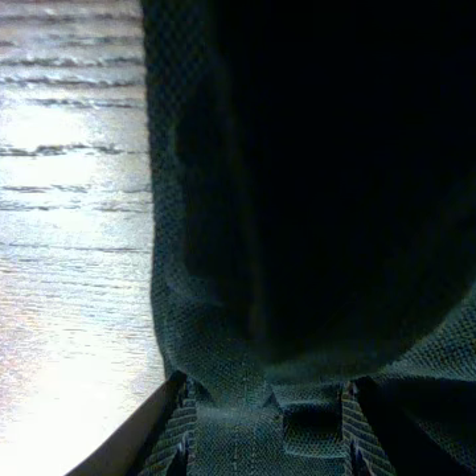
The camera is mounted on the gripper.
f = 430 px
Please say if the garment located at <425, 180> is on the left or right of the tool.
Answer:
Hmm, right.
